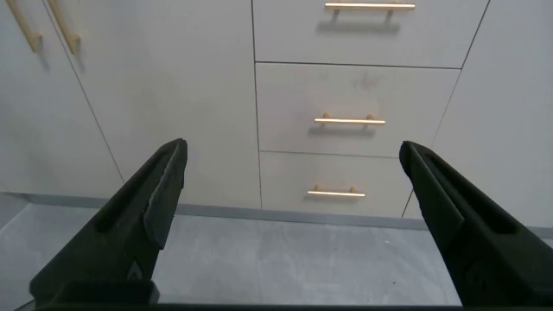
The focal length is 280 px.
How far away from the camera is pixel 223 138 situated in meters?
0.699

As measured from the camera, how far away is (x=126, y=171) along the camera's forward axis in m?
0.813

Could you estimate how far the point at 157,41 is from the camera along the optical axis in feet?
1.833

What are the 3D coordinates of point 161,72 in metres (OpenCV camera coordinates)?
(-0.239, -0.176, 0.601)

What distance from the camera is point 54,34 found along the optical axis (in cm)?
57.1

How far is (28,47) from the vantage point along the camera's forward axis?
0.596 m

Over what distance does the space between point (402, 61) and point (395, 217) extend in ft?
1.579

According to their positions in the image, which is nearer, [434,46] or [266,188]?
[434,46]

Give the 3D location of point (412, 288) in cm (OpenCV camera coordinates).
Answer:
(36.9, 35.5, 74.7)

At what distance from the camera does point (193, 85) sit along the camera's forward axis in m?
0.615

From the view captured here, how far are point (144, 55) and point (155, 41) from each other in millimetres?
45

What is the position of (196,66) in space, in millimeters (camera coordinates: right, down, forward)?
(-160, -183, 585)

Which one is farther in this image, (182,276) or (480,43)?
(182,276)

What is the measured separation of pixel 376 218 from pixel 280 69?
582 mm

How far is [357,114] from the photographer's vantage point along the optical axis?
62.4 cm

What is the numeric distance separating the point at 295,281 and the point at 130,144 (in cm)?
57.0

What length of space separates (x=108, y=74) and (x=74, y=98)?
127 mm

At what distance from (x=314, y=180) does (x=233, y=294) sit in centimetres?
36.5

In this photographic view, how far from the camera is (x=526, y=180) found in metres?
0.706

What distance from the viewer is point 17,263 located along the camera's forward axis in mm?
803
